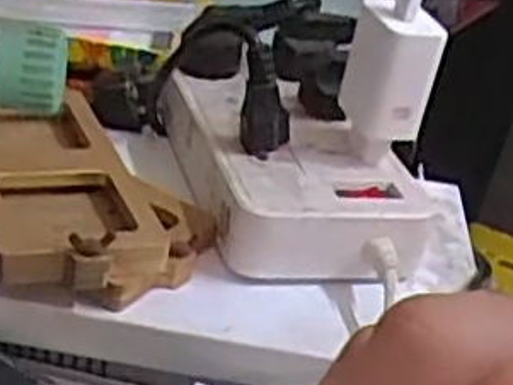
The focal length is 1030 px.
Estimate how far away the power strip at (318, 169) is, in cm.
55.2
